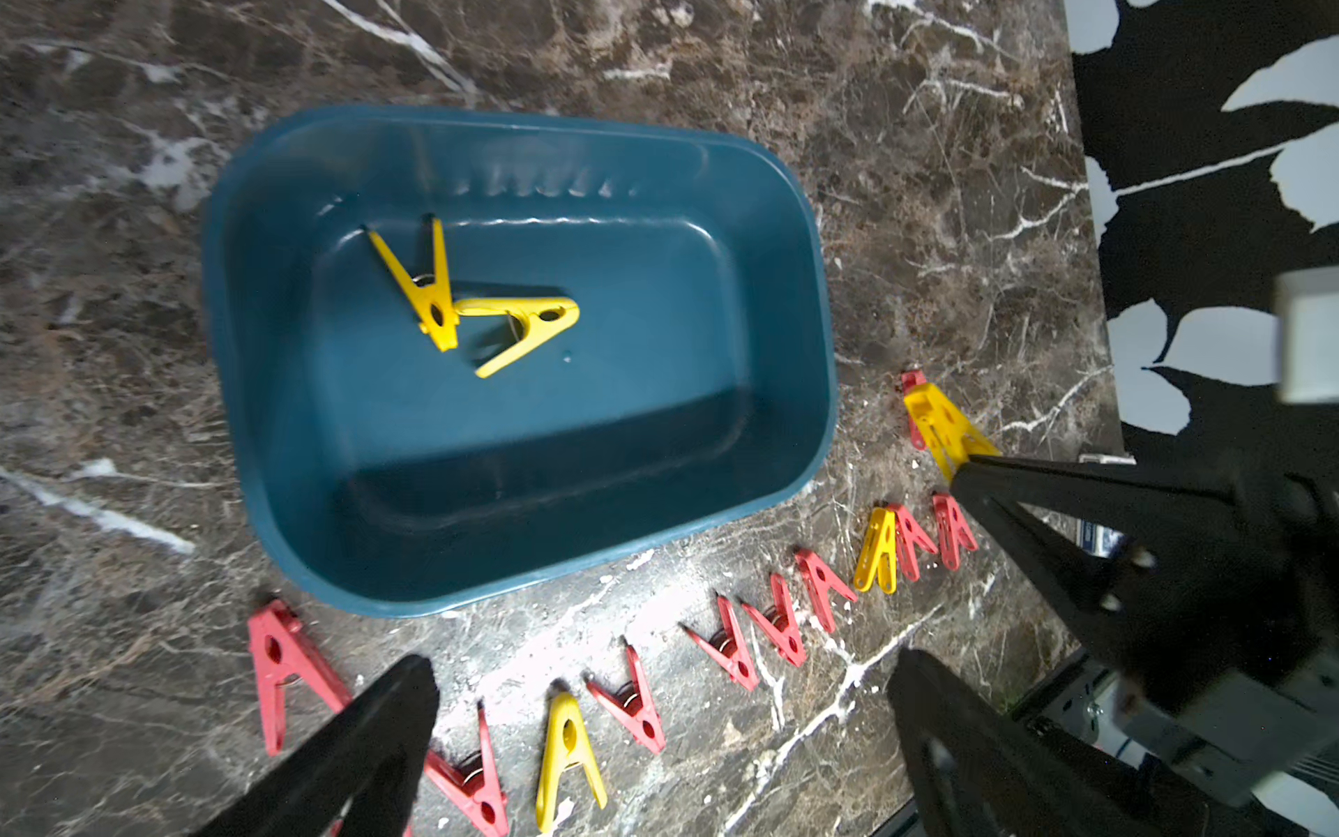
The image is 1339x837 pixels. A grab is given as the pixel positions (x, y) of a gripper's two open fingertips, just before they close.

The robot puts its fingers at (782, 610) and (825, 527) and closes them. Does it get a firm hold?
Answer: No

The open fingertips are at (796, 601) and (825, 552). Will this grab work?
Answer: Yes

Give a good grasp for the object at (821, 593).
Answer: [[799, 612], [833, 557]]

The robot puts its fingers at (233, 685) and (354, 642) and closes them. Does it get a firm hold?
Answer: Yes

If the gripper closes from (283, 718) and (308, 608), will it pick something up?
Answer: No

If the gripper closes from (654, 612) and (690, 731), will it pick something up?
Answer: No

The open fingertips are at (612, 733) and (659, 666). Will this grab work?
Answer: Yes

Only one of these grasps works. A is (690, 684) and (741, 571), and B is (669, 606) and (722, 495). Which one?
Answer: A

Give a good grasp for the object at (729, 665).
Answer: [[704, 672], [746, 630]]

